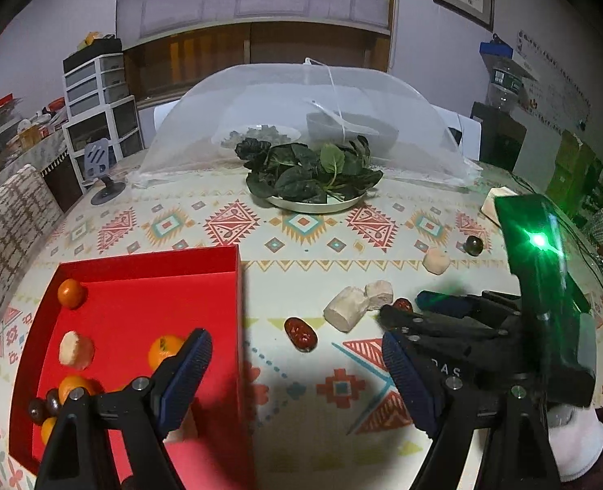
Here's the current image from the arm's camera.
point (391,468) camera depth: 0.113 meters
point (334,111) camera distance: 0.481 meters
distant one of point (145,167), point (446,82): point (446,82)
point (306,223) camera range: 0.317 meters
